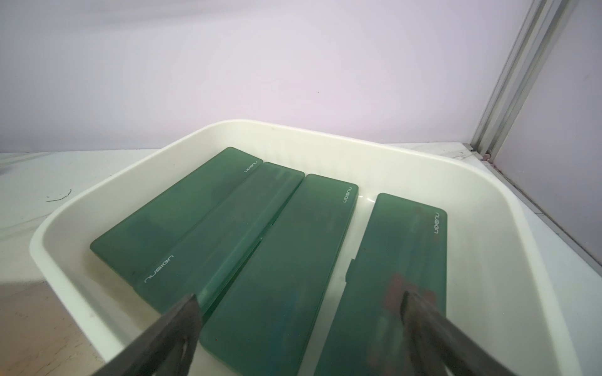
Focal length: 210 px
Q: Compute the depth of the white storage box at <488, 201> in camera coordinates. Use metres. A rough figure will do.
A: 0.18 m
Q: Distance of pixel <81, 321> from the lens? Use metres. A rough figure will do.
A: 0.12 m
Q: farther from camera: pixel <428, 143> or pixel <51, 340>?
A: pixel <428, 143>
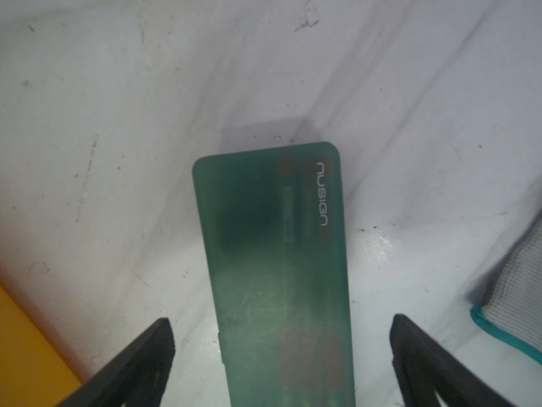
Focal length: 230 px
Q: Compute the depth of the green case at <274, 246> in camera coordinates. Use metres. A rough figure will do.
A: 0.11 m
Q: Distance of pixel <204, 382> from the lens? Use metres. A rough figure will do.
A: 0.16 m
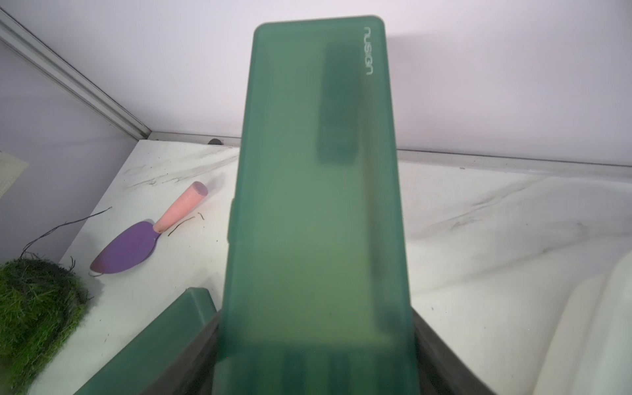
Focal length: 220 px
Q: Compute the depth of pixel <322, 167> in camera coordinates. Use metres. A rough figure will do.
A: 0.09 m
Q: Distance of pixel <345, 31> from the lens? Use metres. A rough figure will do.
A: 0.11 m
